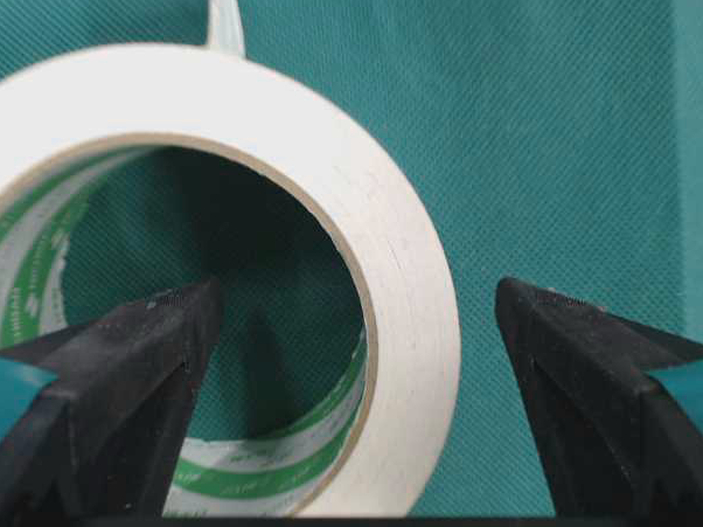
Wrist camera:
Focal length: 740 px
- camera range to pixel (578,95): 0.18 meters
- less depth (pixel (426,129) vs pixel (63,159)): pixel (63,159)
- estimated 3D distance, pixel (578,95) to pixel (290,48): 0.07 meters
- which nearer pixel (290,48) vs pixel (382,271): pixel (382,271)
